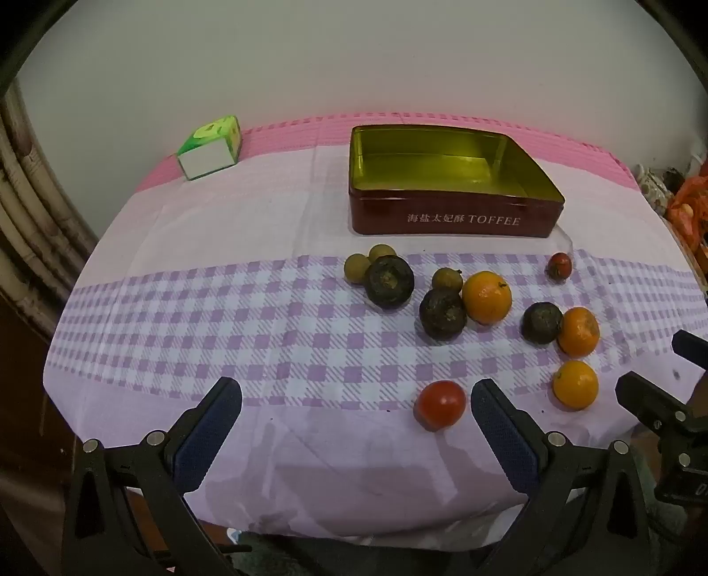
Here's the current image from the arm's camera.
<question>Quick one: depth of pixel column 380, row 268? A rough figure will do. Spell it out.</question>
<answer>Twenty centimetres.</answer>
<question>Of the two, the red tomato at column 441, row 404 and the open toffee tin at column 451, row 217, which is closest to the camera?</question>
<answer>The red tomato.</answer>
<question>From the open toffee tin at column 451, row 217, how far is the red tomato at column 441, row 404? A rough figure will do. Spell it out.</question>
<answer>Seventeen centimetres.</answer>
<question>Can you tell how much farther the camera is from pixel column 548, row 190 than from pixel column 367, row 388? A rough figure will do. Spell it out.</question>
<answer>Six centimetres.</answer>
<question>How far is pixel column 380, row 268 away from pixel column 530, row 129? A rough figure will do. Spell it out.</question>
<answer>Fifty-seven centimetres.</answer>
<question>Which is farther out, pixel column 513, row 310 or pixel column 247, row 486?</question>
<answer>Pixel column 513, row 310.</answer>
